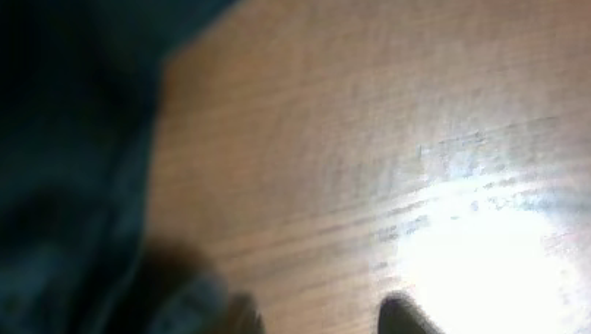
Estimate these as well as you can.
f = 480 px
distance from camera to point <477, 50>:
0.14 m
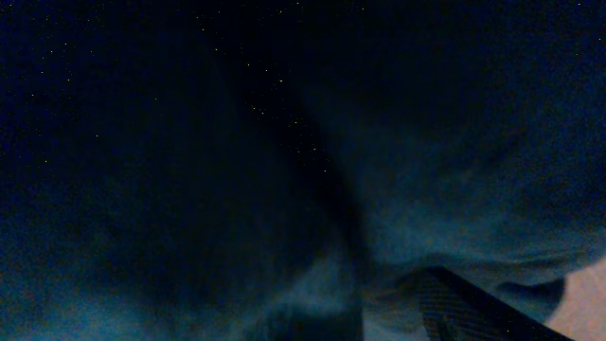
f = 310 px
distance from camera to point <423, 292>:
0.09 m
